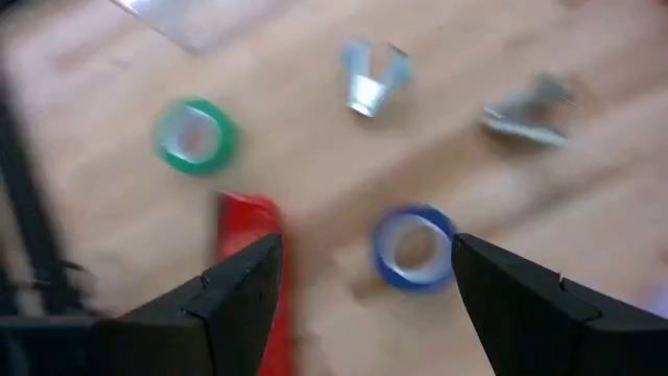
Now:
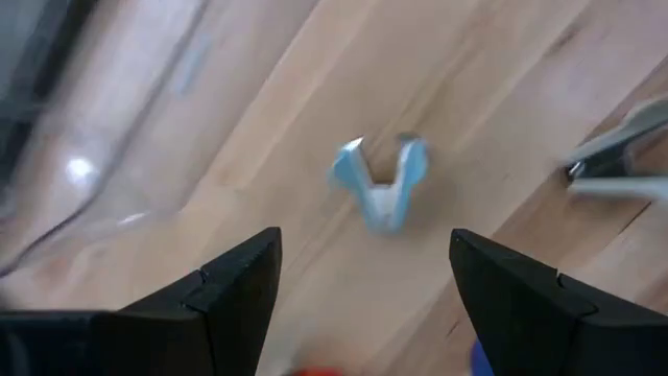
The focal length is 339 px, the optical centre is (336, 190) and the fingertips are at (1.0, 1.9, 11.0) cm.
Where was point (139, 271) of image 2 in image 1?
[148, 93]
